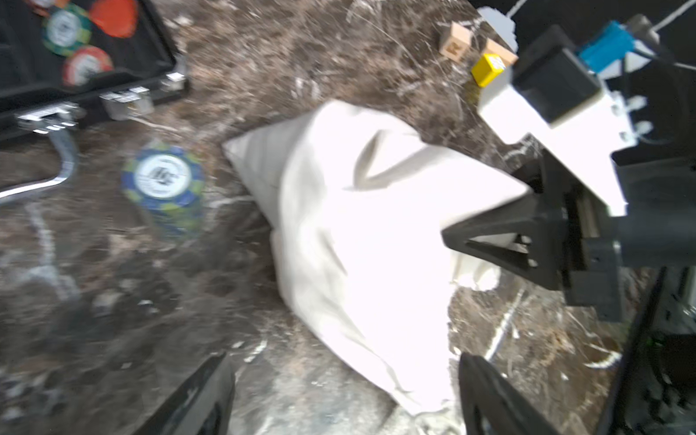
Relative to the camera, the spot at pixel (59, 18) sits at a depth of 22.4 centimetres.
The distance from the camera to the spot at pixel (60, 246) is 19.5 centimetres.
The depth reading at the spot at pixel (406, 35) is 40.3 centimetres.
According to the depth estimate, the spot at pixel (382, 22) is 39.5 centimetres from the camera.
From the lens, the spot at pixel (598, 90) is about 13.5 centimetres away.
